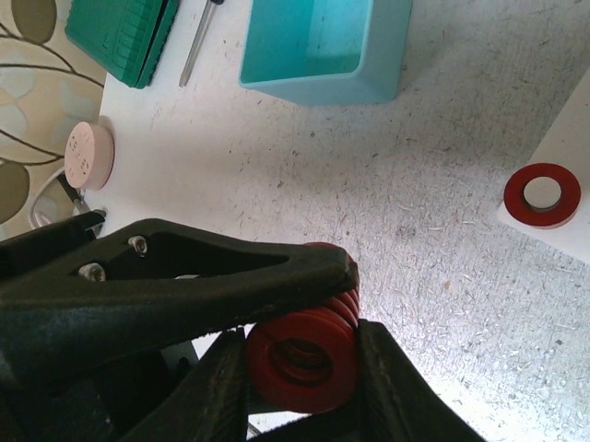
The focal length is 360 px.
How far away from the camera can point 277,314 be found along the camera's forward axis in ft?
0.291

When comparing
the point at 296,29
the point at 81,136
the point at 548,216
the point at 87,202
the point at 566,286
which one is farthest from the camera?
the point at 87,202

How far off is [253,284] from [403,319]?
20.5 cm

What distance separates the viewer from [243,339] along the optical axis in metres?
0.091

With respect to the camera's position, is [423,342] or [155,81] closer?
[423,342]

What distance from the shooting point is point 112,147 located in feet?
1.711

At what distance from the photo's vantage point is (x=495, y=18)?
0.776ft

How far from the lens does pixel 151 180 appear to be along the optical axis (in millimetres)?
462

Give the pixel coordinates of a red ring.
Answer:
(542, 194)

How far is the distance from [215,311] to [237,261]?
0.032m

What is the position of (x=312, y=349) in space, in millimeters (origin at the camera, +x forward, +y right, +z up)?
(95, 5, -35)

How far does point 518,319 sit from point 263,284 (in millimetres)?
203

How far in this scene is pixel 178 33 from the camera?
44.4 cm

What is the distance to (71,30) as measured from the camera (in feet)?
1.754

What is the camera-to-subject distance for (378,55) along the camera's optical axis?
23.0 centimetres

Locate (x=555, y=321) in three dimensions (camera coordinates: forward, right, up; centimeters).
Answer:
(20.9, 15.5, -6.0)

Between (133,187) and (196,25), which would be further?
(133,187)

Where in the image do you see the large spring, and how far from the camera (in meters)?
[301,358], 0.096 meters
